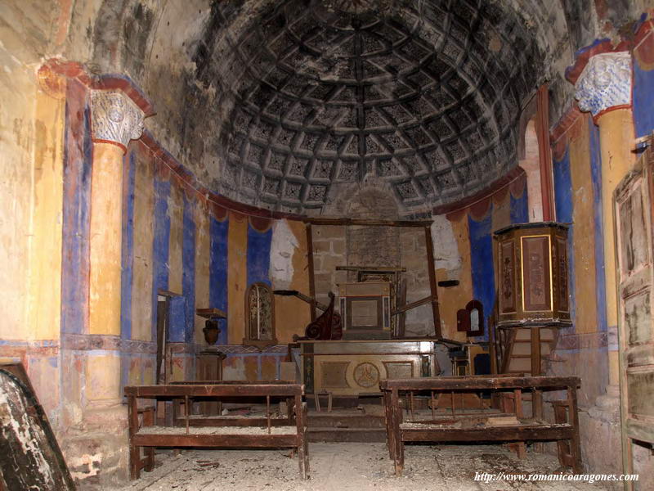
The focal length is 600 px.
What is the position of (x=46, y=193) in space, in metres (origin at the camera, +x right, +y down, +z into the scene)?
(-3.05, -0.56, 6.55)

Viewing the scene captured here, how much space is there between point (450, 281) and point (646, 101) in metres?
7.07

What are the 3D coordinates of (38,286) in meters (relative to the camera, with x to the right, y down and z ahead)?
(-3.06, 0.44, 6.37)

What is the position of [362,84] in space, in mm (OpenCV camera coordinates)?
(769, -3474, 13023)

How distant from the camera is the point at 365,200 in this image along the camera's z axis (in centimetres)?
1434

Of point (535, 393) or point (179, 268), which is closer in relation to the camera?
point (535, 393)

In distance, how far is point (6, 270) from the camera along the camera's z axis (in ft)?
19.7

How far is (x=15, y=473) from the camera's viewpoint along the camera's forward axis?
4.77 metres

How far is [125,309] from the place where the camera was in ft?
27.2

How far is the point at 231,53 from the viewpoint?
10977 mm

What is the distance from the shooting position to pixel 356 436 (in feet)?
29.3

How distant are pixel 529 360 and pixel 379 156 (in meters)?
6.46

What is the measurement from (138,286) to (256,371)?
4.60 m

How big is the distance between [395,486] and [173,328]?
217 inches

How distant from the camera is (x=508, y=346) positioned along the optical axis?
9461mm

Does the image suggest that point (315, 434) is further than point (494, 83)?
No

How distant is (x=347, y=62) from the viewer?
12641 mm

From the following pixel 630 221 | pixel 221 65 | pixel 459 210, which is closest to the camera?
pixel 630 221

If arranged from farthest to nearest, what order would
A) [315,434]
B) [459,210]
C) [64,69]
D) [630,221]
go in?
[459,210] > [315,434] > [64,69] > [630,221]

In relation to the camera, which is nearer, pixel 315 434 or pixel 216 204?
pixel 315 434

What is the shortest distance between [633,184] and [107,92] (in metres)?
6.00

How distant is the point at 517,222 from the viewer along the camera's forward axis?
441 inches

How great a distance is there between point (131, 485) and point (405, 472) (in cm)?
301
